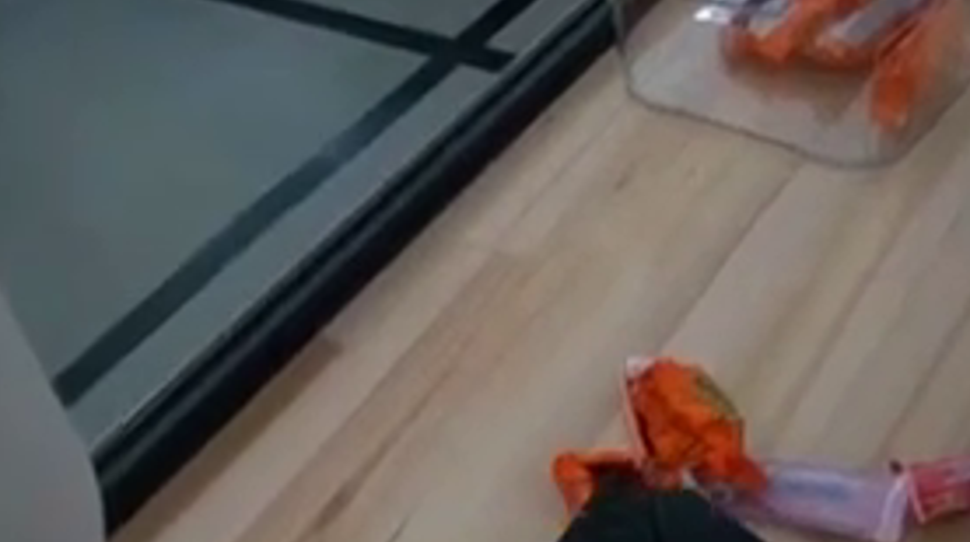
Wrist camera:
Does the orange wrapper seen at column 691, row 428 measure less than 7.6 centimetres from side to side? Reply YES or NO.
Answer: YES.
